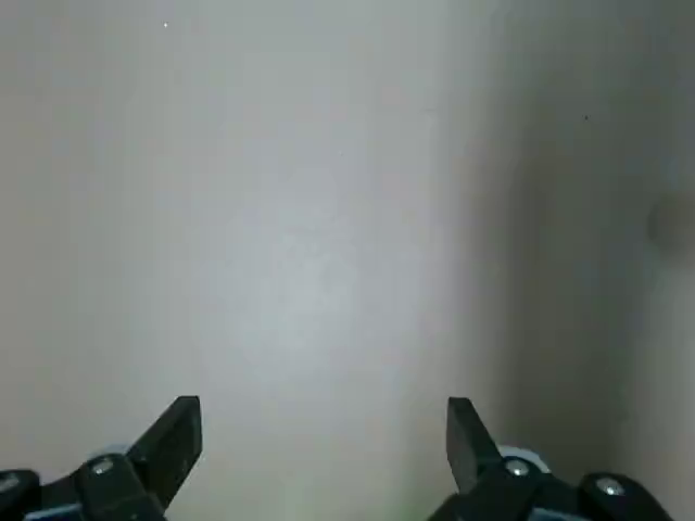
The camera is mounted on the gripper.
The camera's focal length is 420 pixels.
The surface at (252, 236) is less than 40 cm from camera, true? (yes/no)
No
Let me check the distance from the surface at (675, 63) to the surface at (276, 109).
47.6 cm
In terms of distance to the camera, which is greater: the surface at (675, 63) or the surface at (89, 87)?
The surface at (89, 87)
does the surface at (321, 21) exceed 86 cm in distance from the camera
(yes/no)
No
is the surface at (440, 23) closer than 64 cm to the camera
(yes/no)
Yes
